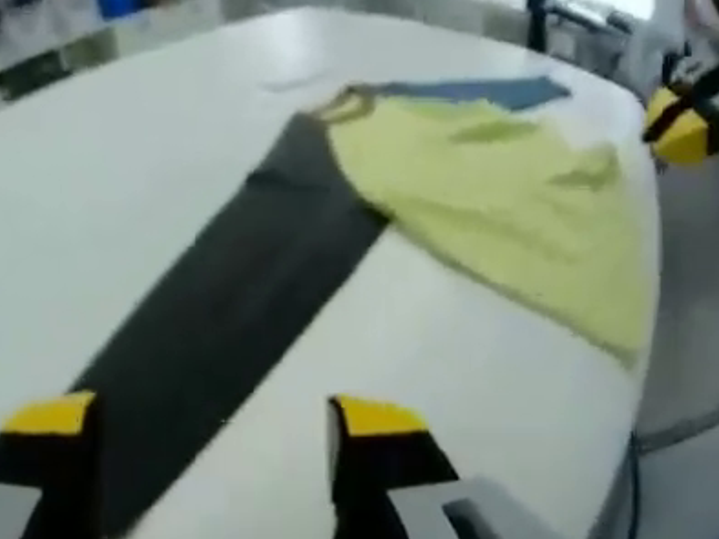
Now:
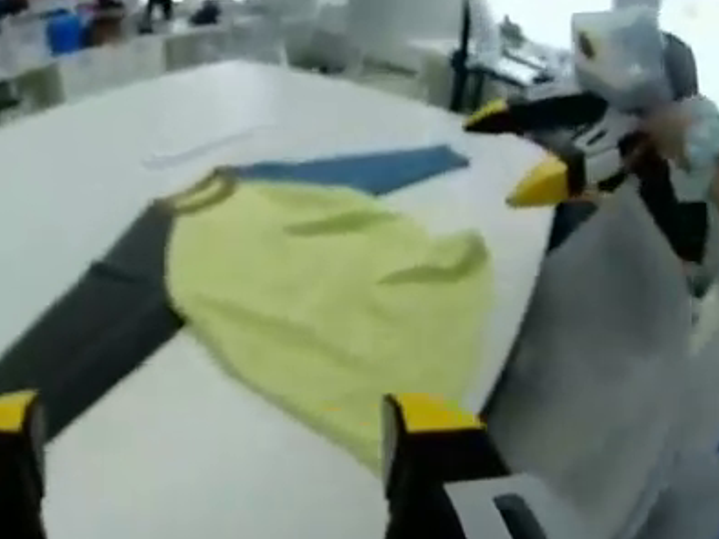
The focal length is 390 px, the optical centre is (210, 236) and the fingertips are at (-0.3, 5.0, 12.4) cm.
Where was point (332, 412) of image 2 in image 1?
[556, 298]
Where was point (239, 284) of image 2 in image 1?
[425, 182]
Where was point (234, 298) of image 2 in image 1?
[426, 196]
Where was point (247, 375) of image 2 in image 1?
[468, 264]
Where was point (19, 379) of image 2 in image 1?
[208, 286]
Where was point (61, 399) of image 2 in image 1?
[282, 298]
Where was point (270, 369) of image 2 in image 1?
[489, 259]
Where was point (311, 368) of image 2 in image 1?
[524, 257]
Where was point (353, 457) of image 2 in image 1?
[589, 342]
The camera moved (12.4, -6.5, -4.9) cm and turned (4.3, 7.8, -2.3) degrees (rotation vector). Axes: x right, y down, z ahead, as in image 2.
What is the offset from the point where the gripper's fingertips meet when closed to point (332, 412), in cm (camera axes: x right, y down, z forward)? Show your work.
Match in image 1: (556, 298)
Lens distortion: too large to triangulate
Depth by eye ~ 26.7 cm
Right of the camera ~ 9.3 cm
Down from the camera ~ 13.4 cm
Offset = (right, down, depth) - fingertips = (9.3, 13.4, 26.7) - (-0.3, 5.0, 12.4) = (9.6, 8.4, 14.3) cm
Is that point where the fingertips would close? no
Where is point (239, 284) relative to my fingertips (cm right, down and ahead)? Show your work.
Match in image 1: (425, 182)
Lens distortion: too large to triangulate
Depth by eye ~ 39.1 cm
Right of the camera = (x - centre x) * depth / focal length = (239 - 210) * 39.1 / 390 = 2.9 cm
Down from the camera = (y - centre y) * depth / focal length = (284 - 236) * 39.1 / 390 = 4.8 cm
Offset = (right, down, depth) - fingertips = (2.9, 4.8, 39.1) - (-0.3, 5.0, 12.4) = (3.2, -0.2, 26.7) cm
Is that point where the fingertips would close? no
